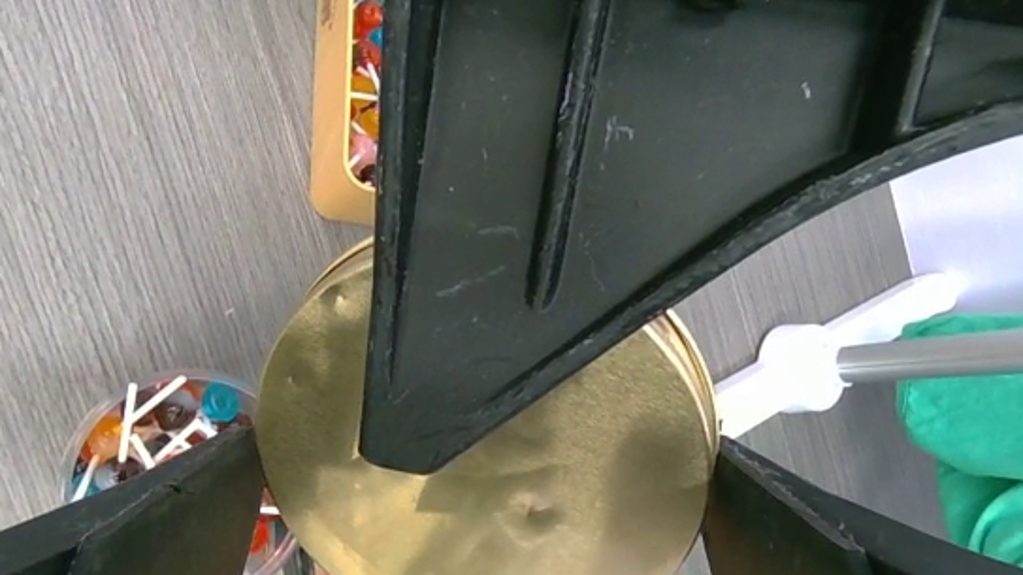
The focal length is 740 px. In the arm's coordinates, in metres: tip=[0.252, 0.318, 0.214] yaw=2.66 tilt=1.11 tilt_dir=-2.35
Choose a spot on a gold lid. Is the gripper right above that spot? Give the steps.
Gold lid: at (507, 494)
Where the gripper would land: (475, 452)
Gap right in the picture ≈ -0.004 m
Gap up in the picture ≈ -0.008 m
Picture right, in the arm's axes = (cos(yaw), sin(yaw)) = (cos(2.66), sin(2.66)) = (-0.886, 0.463)
Picture up, in the arm's axes = (-sin(yaw), cos(yaw)) = (-0.463, -0.886)
Move = gap right × picture right + gap up × picture up = -0.004 × (-0.886, 0.463) + (-0.008) × (-0.463, -0.886) = (0.007, 0.005) m
New position = tip + move = (0.252, 0.318) + (0.007, 0.005) = (0.259, 0.323) m
Length of the move = √(0.007² + 0.005²) = 0.009 m
Lined up (within 0.02 m)? 0.009 < 0.02, so yes
